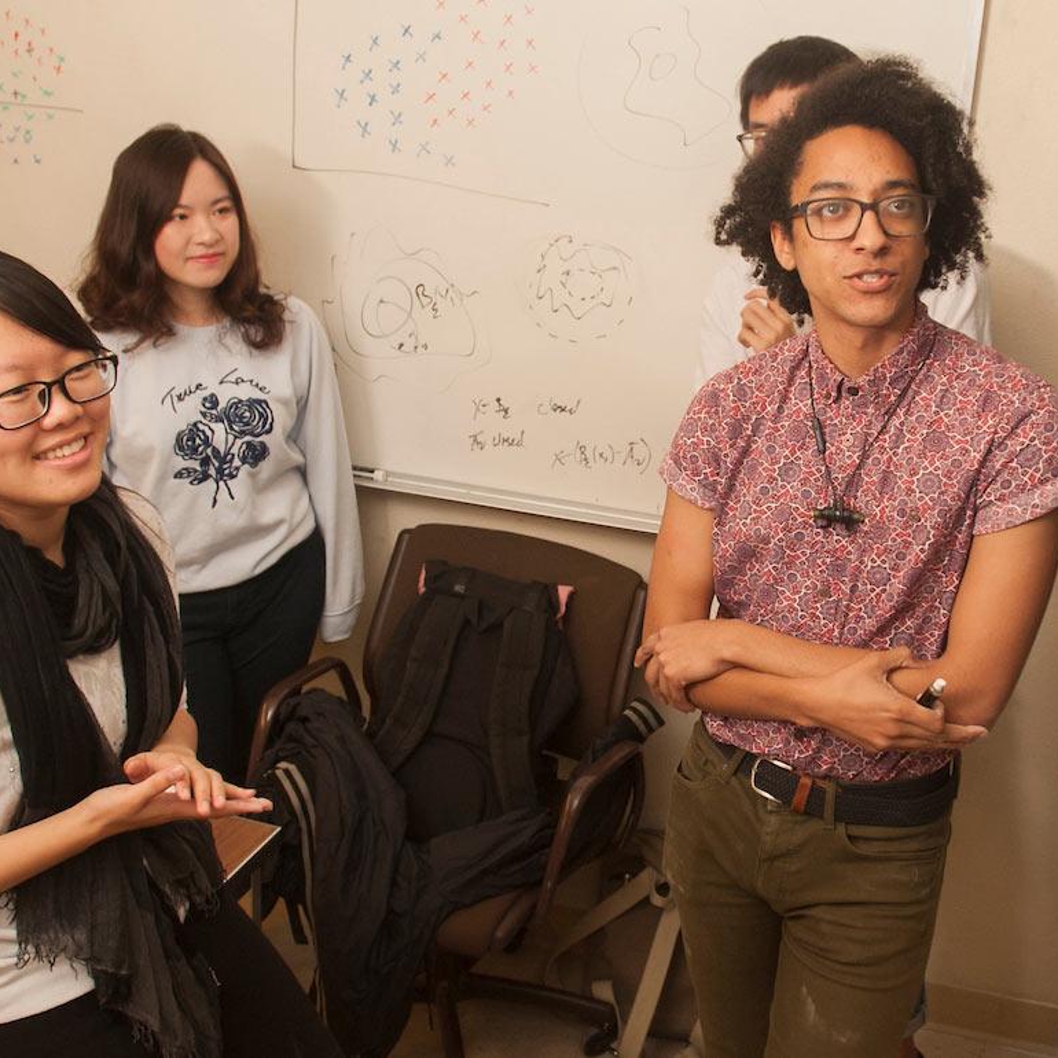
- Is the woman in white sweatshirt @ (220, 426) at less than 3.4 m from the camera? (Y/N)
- Y
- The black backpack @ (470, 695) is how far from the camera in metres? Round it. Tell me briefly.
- Maybe 2.4 m.
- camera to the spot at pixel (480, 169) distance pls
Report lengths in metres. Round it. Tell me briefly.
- Somewhere near 2.5 m.
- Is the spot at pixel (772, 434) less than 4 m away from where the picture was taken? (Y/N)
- Y
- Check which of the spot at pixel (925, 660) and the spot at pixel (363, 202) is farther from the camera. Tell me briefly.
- The spot at pixel (363, 202) is further.
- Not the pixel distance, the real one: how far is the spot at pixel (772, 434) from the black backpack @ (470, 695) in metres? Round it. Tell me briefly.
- approx 0.8 m
